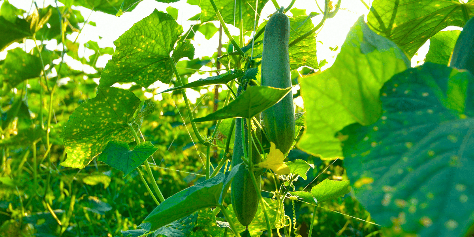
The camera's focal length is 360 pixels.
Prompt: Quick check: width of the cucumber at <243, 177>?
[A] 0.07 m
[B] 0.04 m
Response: [B]

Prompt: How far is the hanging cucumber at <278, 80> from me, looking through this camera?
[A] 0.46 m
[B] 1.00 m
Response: [A]

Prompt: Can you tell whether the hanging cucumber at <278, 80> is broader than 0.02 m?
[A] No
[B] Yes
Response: [B]

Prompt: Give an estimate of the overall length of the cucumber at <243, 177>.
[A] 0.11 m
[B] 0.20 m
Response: [B]

